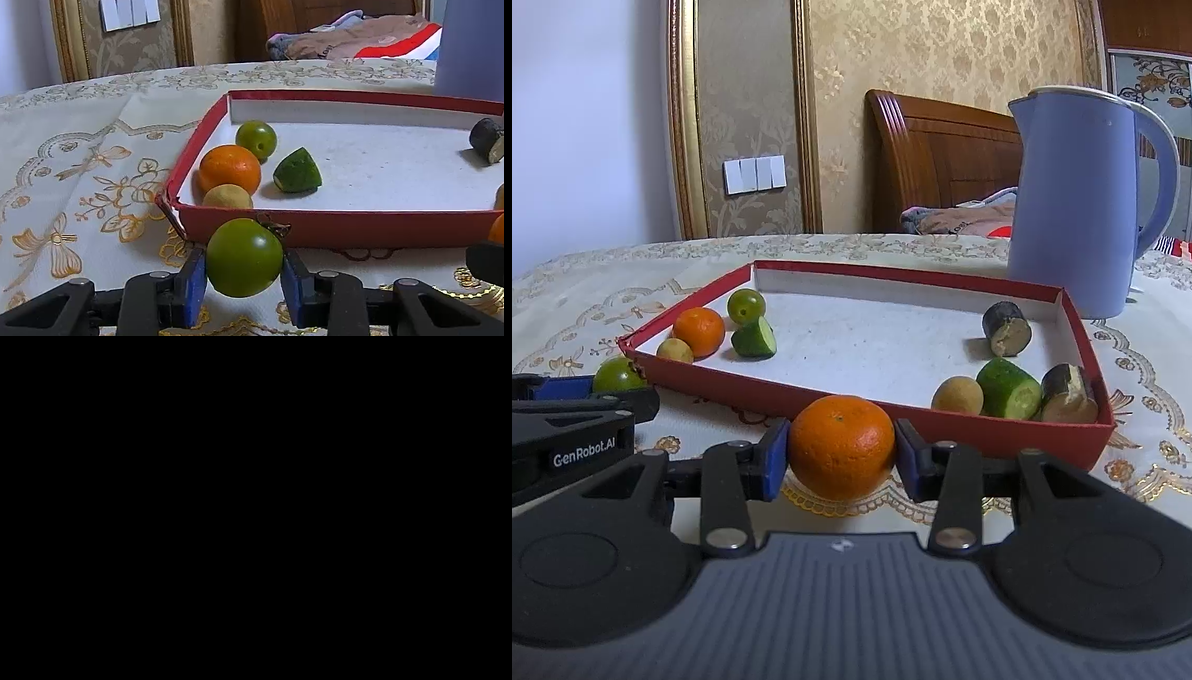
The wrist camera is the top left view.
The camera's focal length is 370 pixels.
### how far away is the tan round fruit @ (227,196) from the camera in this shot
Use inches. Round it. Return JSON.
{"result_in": 9}

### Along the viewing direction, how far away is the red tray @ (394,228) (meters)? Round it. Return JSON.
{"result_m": 0.19}

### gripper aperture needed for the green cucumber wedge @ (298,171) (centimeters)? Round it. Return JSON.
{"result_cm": 3}

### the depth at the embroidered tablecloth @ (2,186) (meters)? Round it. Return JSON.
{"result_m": 0.29}

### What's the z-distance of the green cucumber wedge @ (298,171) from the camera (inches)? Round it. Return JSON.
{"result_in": 10}

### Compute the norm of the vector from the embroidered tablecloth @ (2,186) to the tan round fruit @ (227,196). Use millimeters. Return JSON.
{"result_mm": 228}

